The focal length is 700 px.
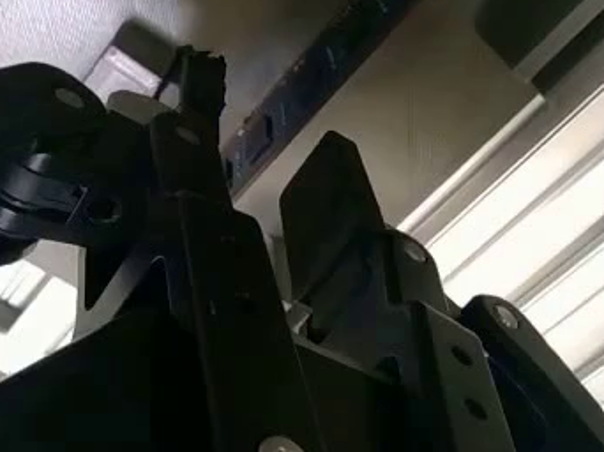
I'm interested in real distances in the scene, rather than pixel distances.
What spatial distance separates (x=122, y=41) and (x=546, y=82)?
0.091 metres

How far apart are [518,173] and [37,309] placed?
144 mm

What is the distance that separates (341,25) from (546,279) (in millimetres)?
109

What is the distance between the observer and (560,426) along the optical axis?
99 millimetres

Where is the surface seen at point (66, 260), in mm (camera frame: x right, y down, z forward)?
(-63, 9, 184)

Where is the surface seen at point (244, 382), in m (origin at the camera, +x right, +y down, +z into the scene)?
(-0.006, 0.015, 0.071)

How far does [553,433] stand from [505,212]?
0.108 m

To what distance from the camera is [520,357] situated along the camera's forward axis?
0.357ft

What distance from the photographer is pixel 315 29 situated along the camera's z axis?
0.156 m

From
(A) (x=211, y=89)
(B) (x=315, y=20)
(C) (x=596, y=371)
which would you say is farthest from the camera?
(C) (x=596, y=371)

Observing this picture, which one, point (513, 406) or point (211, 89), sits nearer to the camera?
point (513, 406)

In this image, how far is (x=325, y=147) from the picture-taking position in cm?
14.5

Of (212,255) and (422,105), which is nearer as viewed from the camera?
(212,255)

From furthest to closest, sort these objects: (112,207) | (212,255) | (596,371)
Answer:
(596,371) → (112,207) → (212,255)

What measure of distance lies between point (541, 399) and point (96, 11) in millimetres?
116

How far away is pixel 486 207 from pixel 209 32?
9.2cm

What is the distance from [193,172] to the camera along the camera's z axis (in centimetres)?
10.9

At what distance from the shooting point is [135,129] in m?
0.118

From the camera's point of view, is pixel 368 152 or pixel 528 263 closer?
pixel 368 152

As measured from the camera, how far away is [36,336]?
21.4cm

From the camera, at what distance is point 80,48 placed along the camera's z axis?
0.501 ft

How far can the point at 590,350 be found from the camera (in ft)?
0.765

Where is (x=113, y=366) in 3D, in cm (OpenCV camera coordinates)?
(-2.0, 1.5, 7.4)
